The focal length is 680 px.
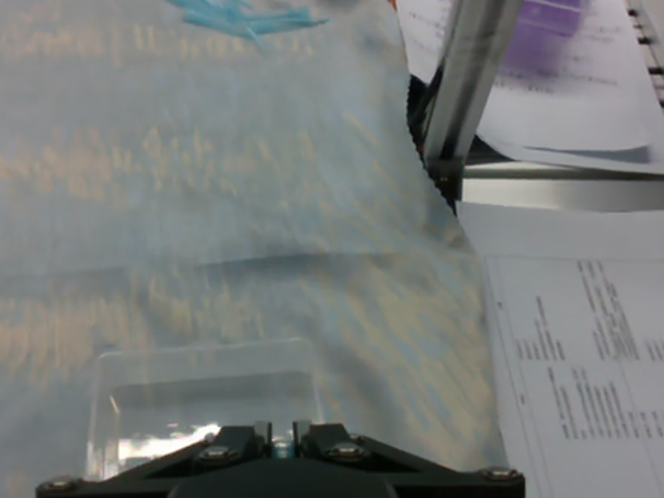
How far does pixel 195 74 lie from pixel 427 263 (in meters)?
0.253

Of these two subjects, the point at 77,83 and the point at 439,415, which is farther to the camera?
the point at 77,83

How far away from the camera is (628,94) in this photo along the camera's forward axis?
59.4 cm

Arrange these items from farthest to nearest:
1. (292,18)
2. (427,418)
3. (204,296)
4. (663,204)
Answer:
(292,18) > (663,204) > (204,296) > (427,418)

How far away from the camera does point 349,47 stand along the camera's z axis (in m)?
0.592

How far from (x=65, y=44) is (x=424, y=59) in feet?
0.992

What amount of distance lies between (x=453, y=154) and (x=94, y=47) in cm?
31.6

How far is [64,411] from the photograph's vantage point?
388mm

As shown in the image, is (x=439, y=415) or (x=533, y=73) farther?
(x=533, y=73)

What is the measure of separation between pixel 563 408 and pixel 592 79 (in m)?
0.314

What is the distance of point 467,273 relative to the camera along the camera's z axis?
45.8cm

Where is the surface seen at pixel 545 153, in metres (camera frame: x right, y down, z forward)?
(0.167, -0.075, 0.546)

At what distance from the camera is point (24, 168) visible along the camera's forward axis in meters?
0.487

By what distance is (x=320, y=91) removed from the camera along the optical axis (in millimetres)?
562

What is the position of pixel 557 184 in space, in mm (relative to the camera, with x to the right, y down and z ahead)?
(171, -49, 530)

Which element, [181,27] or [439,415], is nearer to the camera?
[439,415]

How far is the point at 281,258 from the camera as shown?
18.19 inches

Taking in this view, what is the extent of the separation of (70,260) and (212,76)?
20.4 centimetres

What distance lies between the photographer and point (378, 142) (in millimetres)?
533

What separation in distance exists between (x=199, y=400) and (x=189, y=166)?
0.185 meters

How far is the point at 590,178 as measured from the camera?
0.536 m

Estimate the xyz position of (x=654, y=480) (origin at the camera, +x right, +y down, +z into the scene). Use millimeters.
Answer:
(182, 131, 400)

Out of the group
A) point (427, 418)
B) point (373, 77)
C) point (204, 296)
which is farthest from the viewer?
point (373, 77)
